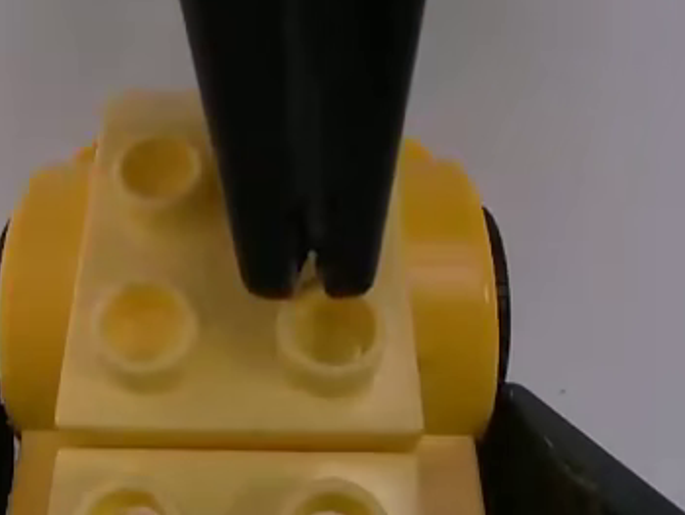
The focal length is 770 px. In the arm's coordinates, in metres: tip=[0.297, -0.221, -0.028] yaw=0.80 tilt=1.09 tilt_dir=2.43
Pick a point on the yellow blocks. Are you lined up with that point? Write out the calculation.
Yellow blocks: at (149, 326)
Where the gripper would land, going straight down: (237, 431)
Gap right in the image ≈ -0.005 m
Gap up in the image ≈ 0.001 m
Image right, in the arm's axes = (cos(yaw), sin(yaw)) = (cos(0.80), sin(0.80)) = (0.697, 0.717)
Image up, in the arm's axes = (-sin(yaw), cos(yaw)) = (-0.717, 0.697)
Move = gap right × image right + gap up × image up = -0.005 × (0.697, 0.717) + 0.001 × (-0.717, 0.697) = (-0.004, -0.003) m
New position = tip + move = (0.297, -0.221) + (-0.004, -0.003) = (0.293, -0.224) m
Length of the move = √((-0.004)² + (-0.003)²) = 0.005 m
Lined up (within 0.02 m)? 0.005 < 0.02, so yes
